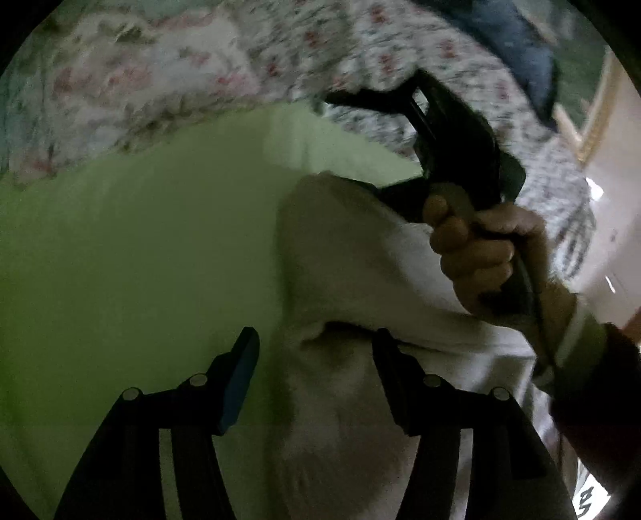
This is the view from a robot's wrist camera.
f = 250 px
How far is the point at (113, 235) located from the point at (251, 317)? Answer in centimetres. Use a full sentence.
The vector from the point at (113, 235) to the point at (251, 317) has a length of 12.9 centimetres.
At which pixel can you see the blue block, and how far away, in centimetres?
I don't see a blue block.
is the camera less than 7 centimetres away from the point at (125, 336)
(yes/no)
No
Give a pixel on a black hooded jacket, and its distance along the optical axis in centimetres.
The camera can't see the black hooded jacket from here.
How far away does the light green blanket at (140, 248) sit from the point where this was shot? Answer in centimetres. Use a full sentence.
The range from the camera to the light green blanket at (140, 248) is 15.1 centimetres.
